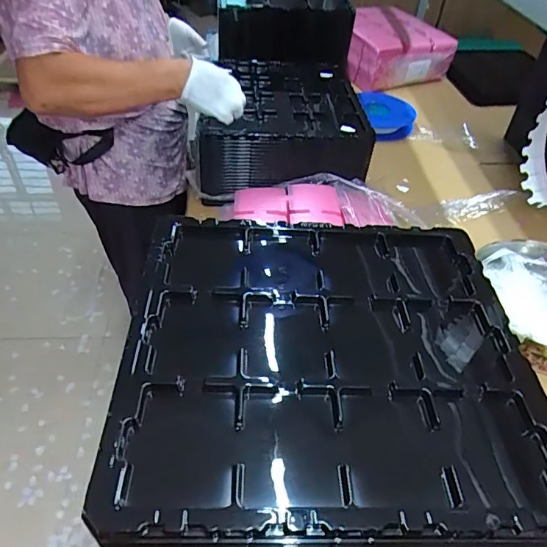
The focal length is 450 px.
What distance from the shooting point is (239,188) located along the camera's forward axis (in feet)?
3.09

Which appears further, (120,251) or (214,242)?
(120,251)

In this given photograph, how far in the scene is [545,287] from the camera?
0.80 metres

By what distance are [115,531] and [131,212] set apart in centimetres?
84.4

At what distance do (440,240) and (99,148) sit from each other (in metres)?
0.76

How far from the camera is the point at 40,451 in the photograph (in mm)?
1355

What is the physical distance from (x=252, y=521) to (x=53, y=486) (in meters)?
1.24

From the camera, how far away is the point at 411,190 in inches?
43.92

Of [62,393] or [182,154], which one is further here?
[62,393]

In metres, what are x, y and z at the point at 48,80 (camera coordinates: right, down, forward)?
(-0.366, -0.313, 0.739)

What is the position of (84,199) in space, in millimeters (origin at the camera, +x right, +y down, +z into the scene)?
(-436, -170, 1048)

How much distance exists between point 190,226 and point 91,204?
0.61 metres

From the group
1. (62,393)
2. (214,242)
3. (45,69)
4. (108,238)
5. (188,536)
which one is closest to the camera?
(188,536)

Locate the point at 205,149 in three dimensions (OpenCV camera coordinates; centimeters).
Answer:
(-13.5, -24.6, 90.2)

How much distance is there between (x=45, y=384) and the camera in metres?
1.54

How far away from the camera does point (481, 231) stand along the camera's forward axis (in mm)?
1007

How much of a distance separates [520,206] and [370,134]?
15.15 inches

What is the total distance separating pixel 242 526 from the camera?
0.31 metres

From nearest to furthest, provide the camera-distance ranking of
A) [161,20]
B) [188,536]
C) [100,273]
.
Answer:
[188,536], [161,20], [100,273]

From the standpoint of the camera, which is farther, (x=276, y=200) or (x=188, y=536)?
(x=276, y=200)

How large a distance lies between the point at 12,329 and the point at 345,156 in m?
1.43

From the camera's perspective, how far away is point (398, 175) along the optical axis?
3.554ft

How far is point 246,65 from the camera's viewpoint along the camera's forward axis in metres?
1.14
